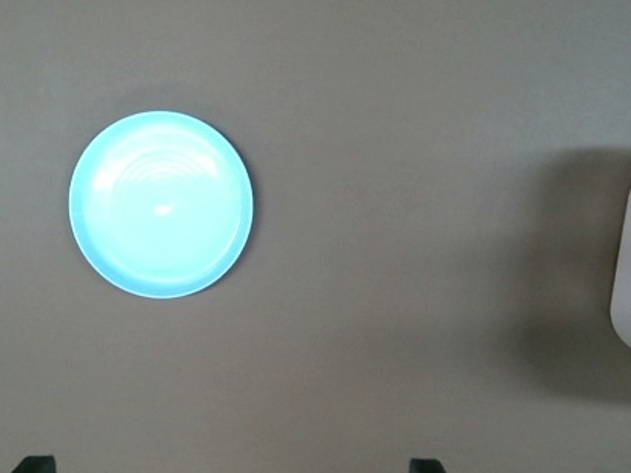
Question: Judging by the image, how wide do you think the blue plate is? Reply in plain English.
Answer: It measures about 7.3 in.

